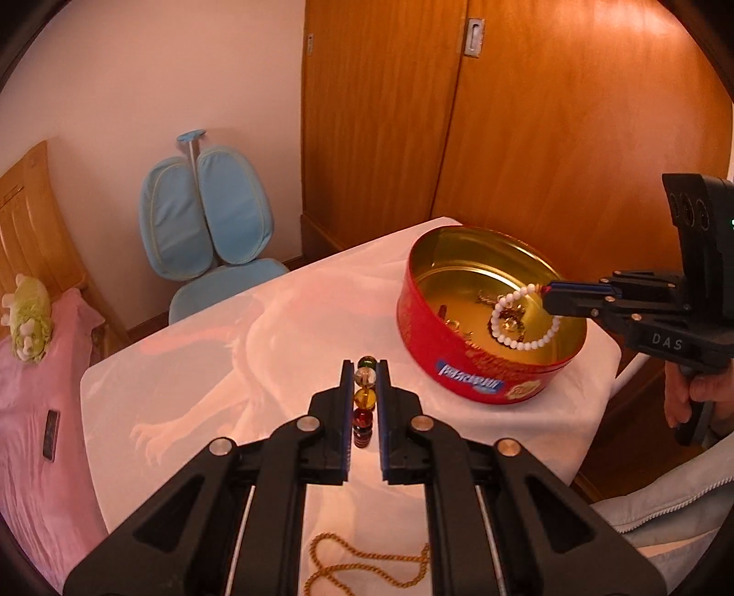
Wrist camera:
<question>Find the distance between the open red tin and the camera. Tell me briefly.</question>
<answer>10.8 inches, roughly.</answer>
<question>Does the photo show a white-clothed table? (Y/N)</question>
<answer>Y</answer>
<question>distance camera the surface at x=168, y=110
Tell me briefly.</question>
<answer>Roughly 25.0 inches.</answer>
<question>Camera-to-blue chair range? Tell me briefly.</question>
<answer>30.7 inches.</answer>
